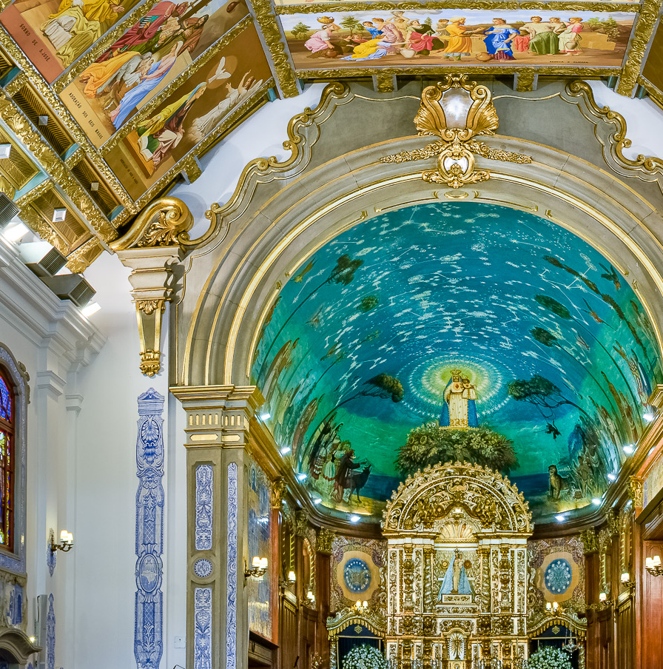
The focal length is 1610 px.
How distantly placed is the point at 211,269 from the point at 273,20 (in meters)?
4.17

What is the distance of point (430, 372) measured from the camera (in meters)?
38.6

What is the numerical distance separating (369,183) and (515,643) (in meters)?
16.6

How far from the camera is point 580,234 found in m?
24.7

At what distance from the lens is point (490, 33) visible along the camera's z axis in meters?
23.2

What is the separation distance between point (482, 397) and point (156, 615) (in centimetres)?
1682

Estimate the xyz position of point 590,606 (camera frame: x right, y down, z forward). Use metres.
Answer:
(6.26, 6.59, 38.42)

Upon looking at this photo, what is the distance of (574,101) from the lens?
24.6m

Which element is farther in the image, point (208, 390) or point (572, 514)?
point (572, 514)

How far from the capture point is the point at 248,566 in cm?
2485

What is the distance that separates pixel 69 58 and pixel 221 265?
6122mm

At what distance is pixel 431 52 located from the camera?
2390 centimetres

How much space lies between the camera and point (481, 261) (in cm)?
2954

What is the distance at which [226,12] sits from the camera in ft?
70.0

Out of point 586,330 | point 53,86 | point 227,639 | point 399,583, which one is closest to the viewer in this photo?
point 53,86

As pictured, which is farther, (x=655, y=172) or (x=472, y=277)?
(x=472, y=277)

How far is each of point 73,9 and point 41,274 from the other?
14.5 ft

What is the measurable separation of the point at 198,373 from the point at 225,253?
1866 mm

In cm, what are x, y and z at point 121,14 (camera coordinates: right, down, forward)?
(-245, -376, 1920)

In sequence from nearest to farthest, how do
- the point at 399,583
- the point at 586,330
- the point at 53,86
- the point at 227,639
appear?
the point at 53,86, the point at 227,639, the point at 586,330, the point at 399,583

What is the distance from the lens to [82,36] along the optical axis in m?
18.9

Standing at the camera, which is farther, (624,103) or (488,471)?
(488,471)

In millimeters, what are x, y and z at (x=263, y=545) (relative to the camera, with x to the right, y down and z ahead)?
(-1158, 3634, 27817)
